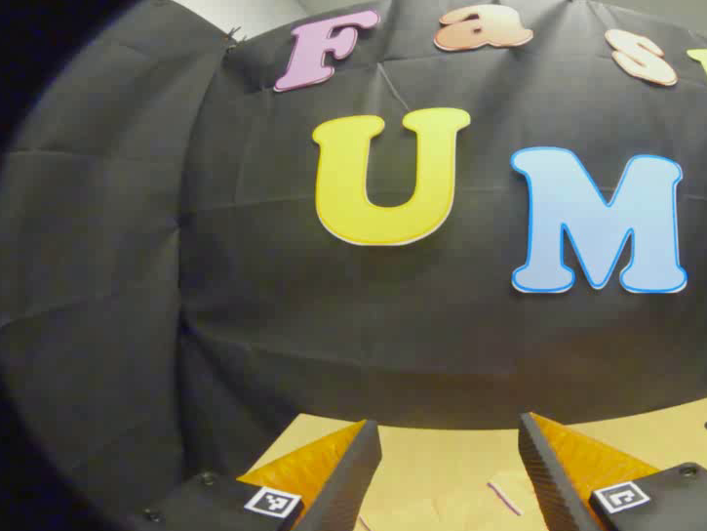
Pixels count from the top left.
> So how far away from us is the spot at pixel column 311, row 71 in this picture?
78.4 centimetres
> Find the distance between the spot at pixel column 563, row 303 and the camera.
51.3 centimetres
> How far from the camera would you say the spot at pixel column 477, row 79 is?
61.4 centimetres
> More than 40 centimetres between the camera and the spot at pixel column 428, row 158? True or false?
True
